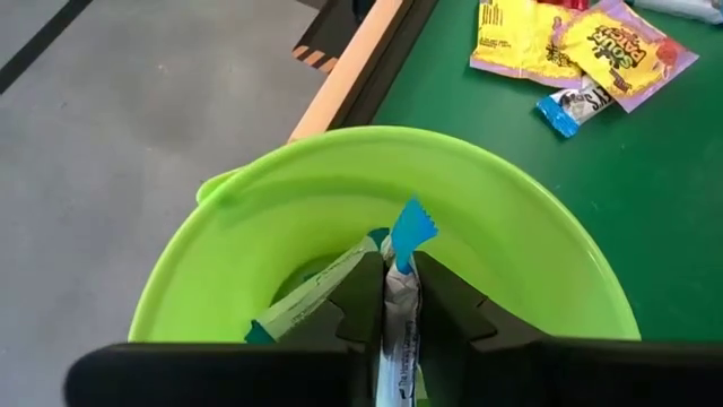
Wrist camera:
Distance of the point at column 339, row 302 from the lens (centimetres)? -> 7.3 cm
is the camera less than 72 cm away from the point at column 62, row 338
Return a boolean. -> false
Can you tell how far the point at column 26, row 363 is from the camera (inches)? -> 37.3 in
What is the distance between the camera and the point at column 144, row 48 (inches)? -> 50.2 in
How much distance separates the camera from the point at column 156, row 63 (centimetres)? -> 125.7 cm
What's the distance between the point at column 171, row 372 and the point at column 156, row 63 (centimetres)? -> 149.8 cm
